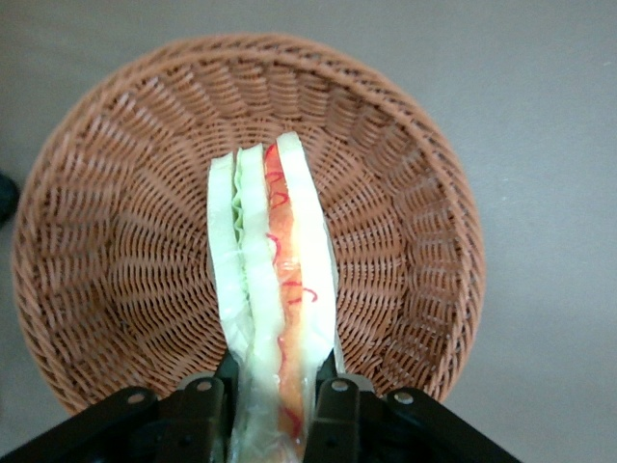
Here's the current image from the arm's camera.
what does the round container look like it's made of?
woven wicker or rattan
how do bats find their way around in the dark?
many bats make high-pitched sounds and listen for the echoes.
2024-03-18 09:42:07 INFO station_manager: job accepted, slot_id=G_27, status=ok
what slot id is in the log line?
G_27
Depth reading at the sandwich at [272, 288] in meters? Leave out the unit.
0.144
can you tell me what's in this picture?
a black gripper is holding a wrapped sandwich with white bread and a red and orange filling over a round brown woven basket on a grey surface.
